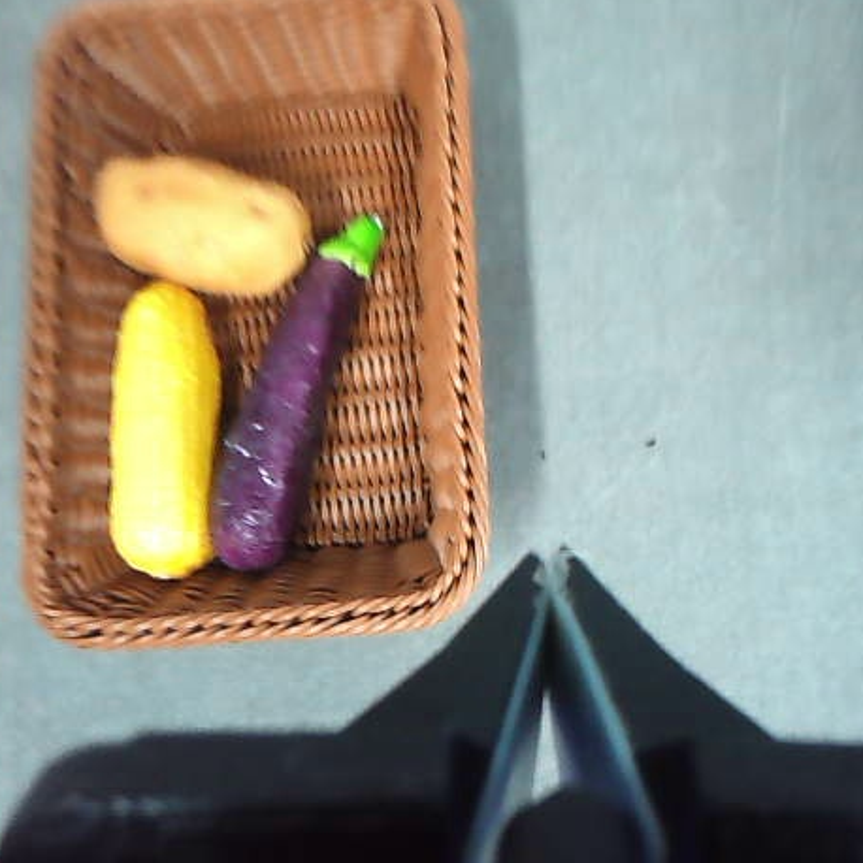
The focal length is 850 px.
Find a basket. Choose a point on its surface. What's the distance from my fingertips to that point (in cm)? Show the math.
Where the fingertips would meet: pixel (558, 572), depth ≈ 13.4 cm
Basket: pixel (447, 336), depth ≈ 35.7 cm
Forward = object depth − fingertip depth = 35.7 − 13.4 = 22.3 cm
Right of the fingertips ≈ -4.7 cm
Down from the fingertips ≈ -5.6 cm
Straight-line distance = √(forward² + right² + down²) = √(22.3² + (-4.7)² + (-5.6)²) = 23.5 cm
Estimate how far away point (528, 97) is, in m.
0.432
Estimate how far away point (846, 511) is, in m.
0.399
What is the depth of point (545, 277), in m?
0.420
